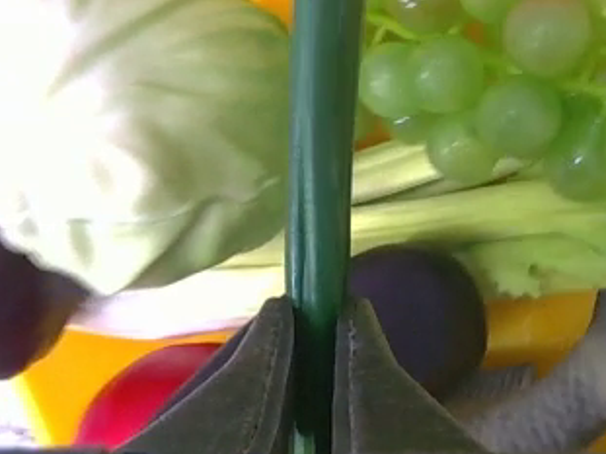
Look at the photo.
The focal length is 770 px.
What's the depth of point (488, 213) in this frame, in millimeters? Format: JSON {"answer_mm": 183}
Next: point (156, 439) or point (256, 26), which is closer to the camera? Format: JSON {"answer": "point (156, 439)"}
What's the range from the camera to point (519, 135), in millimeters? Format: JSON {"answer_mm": 155}
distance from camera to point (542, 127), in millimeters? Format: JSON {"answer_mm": 154}
